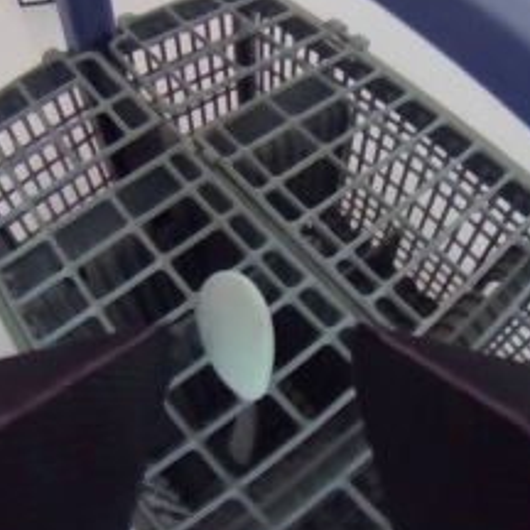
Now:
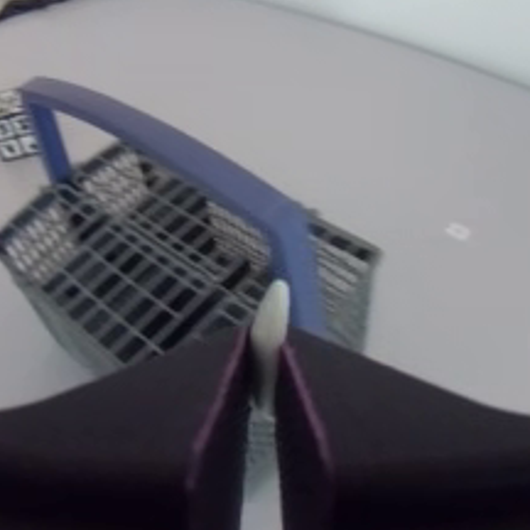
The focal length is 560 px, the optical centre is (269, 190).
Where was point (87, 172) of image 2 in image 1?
[141, 36]
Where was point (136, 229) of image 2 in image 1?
[216, 166]
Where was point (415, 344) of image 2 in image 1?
out of view
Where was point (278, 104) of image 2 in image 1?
out of view
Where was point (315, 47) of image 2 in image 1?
out of view
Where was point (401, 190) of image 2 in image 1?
out of view
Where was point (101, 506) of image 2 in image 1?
on the gripper
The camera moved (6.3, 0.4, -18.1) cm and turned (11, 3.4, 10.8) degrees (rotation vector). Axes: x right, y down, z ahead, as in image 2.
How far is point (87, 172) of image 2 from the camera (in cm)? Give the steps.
Same point in image 1: (141, 36)
Lens distortion: too large to triangulate
Estimated depth ≈ 38.8 cm
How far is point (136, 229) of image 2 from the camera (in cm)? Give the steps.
Same point in image 1: (216, 166)
Lens distortion: small
Without the rotation = (216, 166) rotated by (-11, -3.4, -10.8) degrees = (188, 288)
Parallax in y = 288 - 229 = 59 px
Pixels from centre = 288 - 190 = 98 px
Depth = (focal length · move down - pixels from centre · move ahead) / parallax = (560 · 0.4 - 98 · (-18.1)) / 59 = (224 - (-1773.8)) / 59 = 1997.8 / 59 = 33.9 cm
